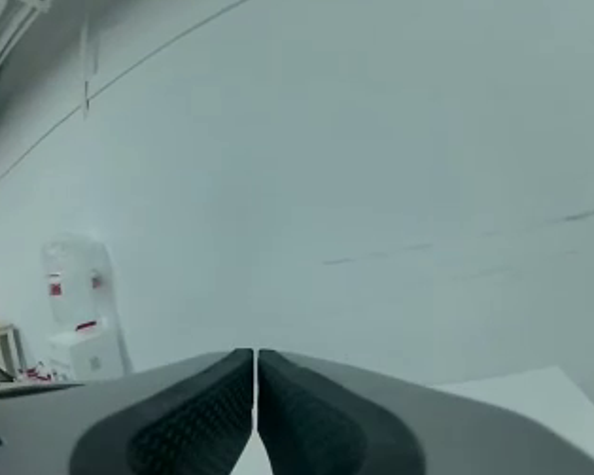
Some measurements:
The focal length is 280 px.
From the viewpoint of this photo, the spot at 106,182 is 4 ft away.
Seen from the camera, the spot at 36,171 lies at a depth of 5 ft.
Checking the spot at 299,282 against the spot at 106,315, the one with less depth is the spot at 299,282.
A string stretched from the spot at 254,131 to the spot at 106,315 would measure 4 ft.
Measured from the camera, the closer of the spot at 127,273 and the spot at 254,131 is the spot at 254,131.
